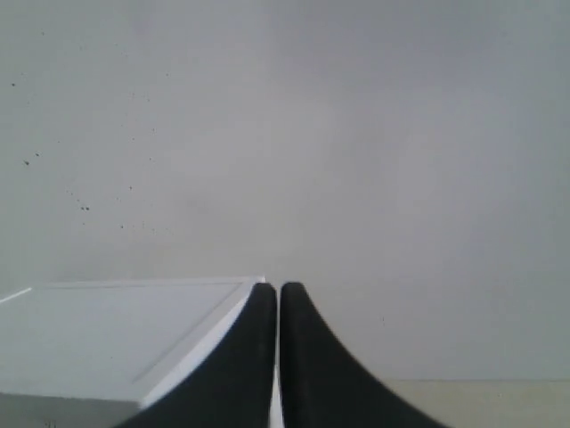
the surface at (400, 135) camera distance:
63.7 cm
nearer of the surface at (36, 32) and the surface at (93, 286):
the surface at (93, 286)
the surface at (114, 150) observed depth:
72.6 cm
the surface at (64, 164) distance from viewpoint:
74.8 cm
measured depth of the surface at (310, 107):
65.4 cm
